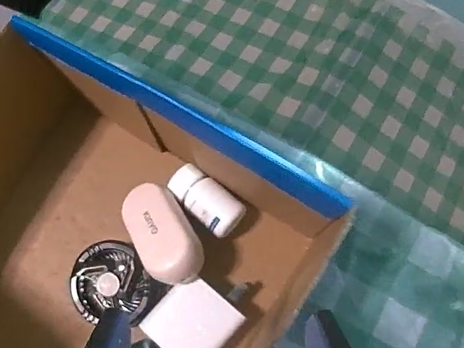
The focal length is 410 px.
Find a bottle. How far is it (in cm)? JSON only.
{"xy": [199, 192], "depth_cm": 26.1}
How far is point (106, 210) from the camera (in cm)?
28.9
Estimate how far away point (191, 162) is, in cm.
27.4
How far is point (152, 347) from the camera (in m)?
0.243
